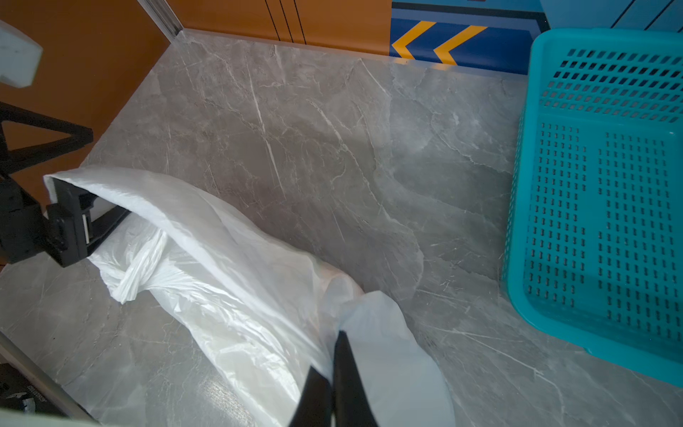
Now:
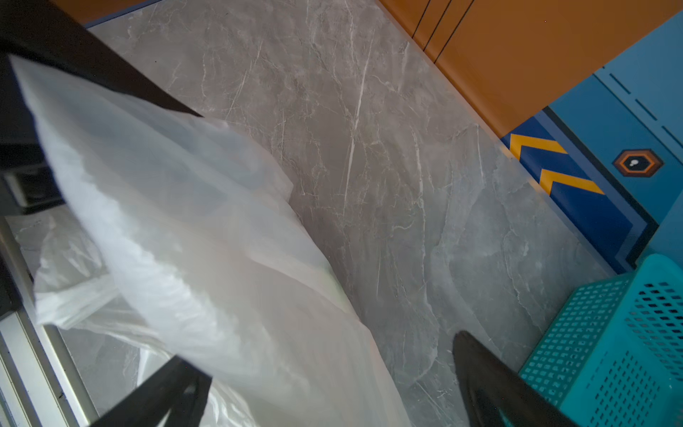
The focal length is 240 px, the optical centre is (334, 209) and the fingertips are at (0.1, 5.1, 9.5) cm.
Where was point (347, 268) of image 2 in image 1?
[309, 237]
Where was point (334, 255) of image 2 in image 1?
[293, 235]
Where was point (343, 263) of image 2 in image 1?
[304, 235]
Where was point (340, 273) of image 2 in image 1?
[304, 245]
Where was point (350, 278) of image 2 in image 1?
[315, 244]
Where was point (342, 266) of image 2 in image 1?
[304, 239]
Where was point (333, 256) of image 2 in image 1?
[293, 236]
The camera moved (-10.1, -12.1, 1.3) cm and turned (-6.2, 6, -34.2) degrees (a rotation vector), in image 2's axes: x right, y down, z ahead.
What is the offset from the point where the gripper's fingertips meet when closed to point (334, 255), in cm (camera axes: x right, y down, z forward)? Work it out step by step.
Same point in image 1: (293, 235)
Lens distortion: small
Corrected for the turn = (293, 235) rotated by (6.2, -6, 34.2) degrees = (268, 175)
Parallax in y = 175 − 255 = -80 px
Pixels from centre = 175 − 209 = -34 px
Depth = (focal length × move down − pixels from centre × move ahead) / parallax = (240 × (-12.1) − (-34) × 1.3) / (-80) = (-2904 − (-44.2)) / (-80) = -2859.8 / (-80) = 35.7 cm
Right of the camera ≈ 0.0 cm
Down from the camera ≈ 6.4 cm
From the fingertips = (right, down, depth) − fingertips = (0.0, 6.4, 35.7) − (0.1, 5.1, 9.5) = (-0.1, 1.3, 26.2) cm
Would the fingertips close on that exact spot? no
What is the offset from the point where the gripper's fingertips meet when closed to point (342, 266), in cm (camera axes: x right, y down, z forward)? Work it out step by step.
Same point in image 1: (304, 239)
Lens distortion: small
Corrected for the turn = (304, 239) rotated by (6.2, -6, 34.2) degrees = (275, 185)
Parallax in y = 185 − 266 = -81 px
Pixels from centre = 185 − 209 = -24 px
Depth = (focal length × move down − pixels from centre × move ahead) / parallax = (240 × (-12.1) − (-24) × 1.3) / (-81) = (-2904 − (-31.2)) / (-81) = -2872.8 / (-81) = 35.5 cm
Right of the camera ≈ 1.1 cm
Down from the camera ≈ 7.9 cm
From the fingertips = (right, down, depth) − fingertips = (1.1, 7.9, 35.5) − (0.1, 5.1, 9.5) = (1.0, 2.8, 26.0) cm
Would the fingertips close on that exact spot? no
